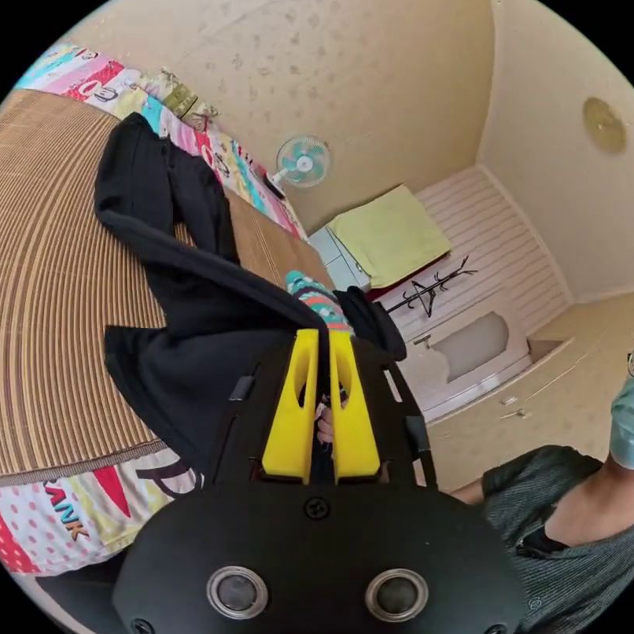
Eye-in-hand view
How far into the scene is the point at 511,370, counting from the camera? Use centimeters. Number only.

158.1

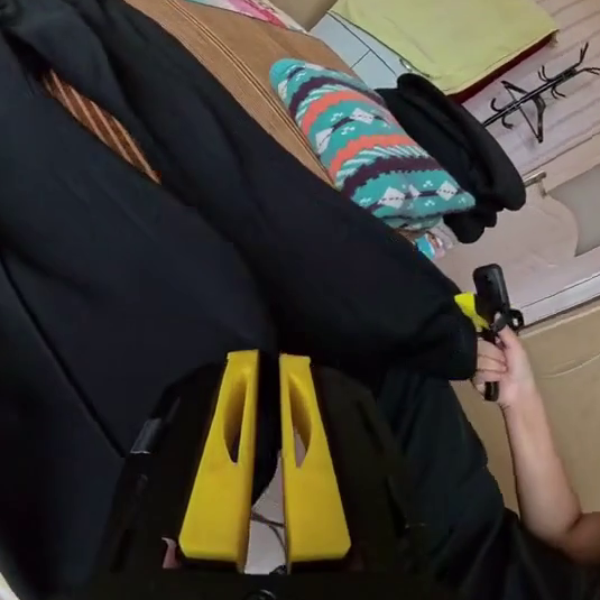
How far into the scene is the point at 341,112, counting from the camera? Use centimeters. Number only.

42.4

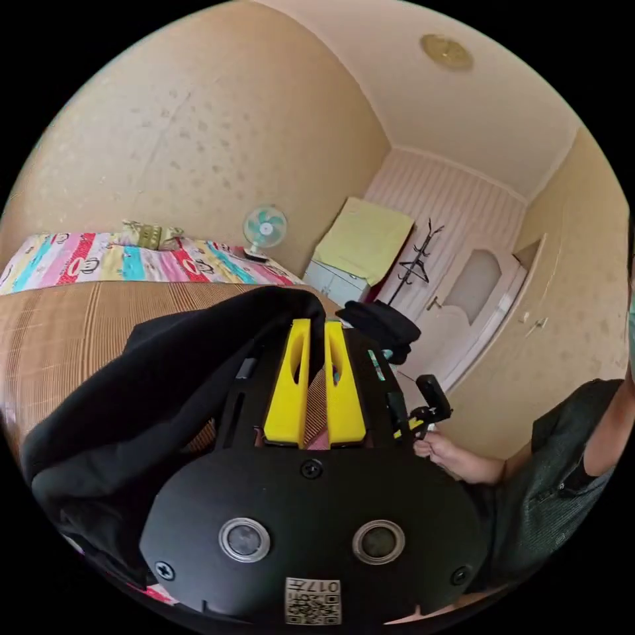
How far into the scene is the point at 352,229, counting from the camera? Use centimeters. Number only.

182.3

